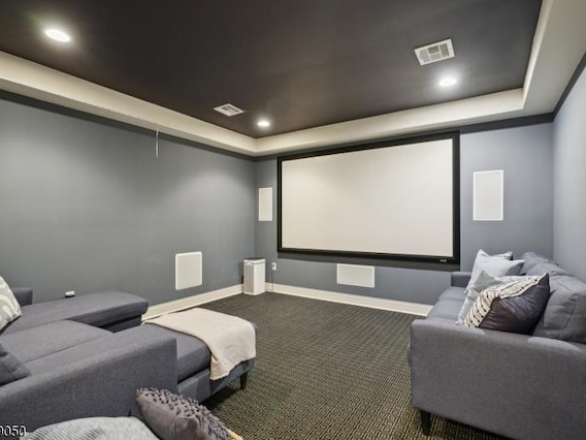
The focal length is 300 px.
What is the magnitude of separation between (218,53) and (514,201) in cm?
364

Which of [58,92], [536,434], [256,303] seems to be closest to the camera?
[536,434]

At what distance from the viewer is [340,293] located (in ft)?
15.7

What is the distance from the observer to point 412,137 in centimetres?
416

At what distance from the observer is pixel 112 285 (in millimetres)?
3687

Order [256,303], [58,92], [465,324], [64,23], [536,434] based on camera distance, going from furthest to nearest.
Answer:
[256,303] → [58,92] → [64,23] → [465,324] → [536,434]

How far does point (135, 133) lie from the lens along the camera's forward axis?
3.92 metres

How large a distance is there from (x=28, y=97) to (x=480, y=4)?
4033mm

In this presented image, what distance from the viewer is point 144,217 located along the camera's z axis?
4018 mm

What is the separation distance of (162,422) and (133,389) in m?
0.46

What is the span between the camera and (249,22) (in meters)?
2.20

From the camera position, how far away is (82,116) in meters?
3.43

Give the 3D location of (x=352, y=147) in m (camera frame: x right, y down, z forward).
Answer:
(0.94, -1.14, 4.67)

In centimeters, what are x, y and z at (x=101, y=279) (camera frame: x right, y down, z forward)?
(-225, 70, 358)

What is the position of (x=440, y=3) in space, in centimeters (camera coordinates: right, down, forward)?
(100, -146, 200)

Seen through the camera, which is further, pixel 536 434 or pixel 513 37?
pixel 513 37

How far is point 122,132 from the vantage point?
379 centimetres

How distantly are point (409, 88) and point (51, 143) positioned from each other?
388cm

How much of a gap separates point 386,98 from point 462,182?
4.79ft

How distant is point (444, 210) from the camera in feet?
12.8

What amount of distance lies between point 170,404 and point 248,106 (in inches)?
136

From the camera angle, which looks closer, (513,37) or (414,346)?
(414,346)
